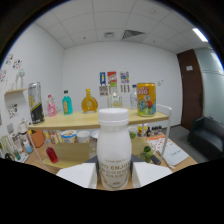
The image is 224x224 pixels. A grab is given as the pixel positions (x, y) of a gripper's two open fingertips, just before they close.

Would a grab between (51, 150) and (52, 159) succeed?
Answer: Yes

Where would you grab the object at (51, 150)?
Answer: [[44, 156], [59, 152]]

